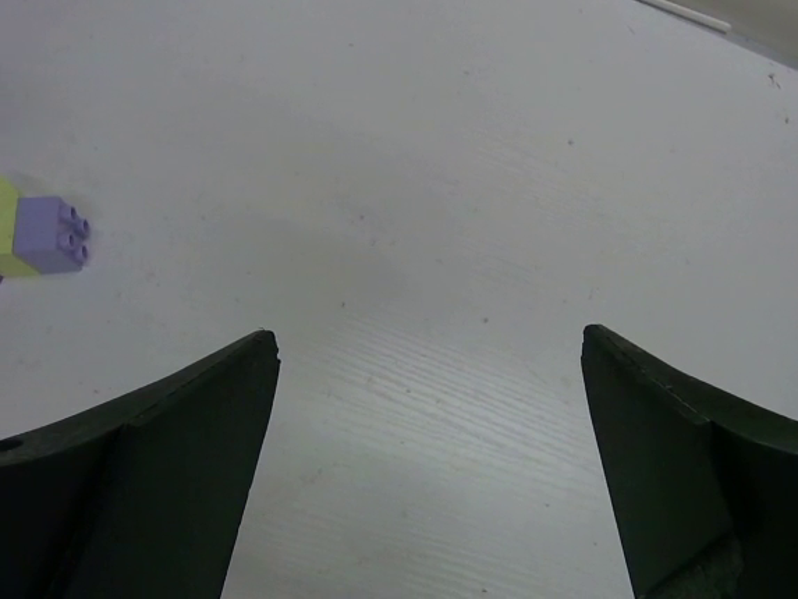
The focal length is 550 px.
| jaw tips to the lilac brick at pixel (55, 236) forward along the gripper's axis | 11 cm |
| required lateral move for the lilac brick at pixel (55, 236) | Left |
